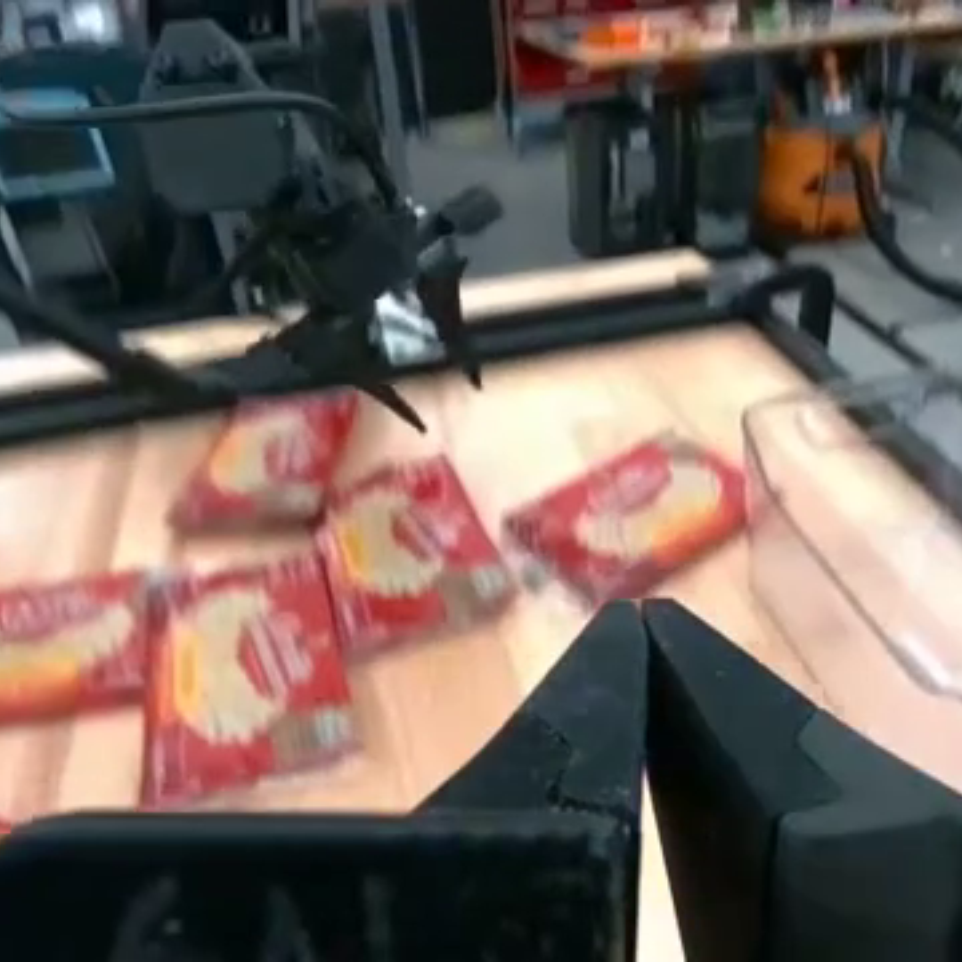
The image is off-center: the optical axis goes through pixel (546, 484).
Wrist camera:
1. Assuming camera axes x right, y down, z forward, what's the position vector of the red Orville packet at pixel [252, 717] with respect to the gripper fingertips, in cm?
(-16.0, 9.8, 32.6)
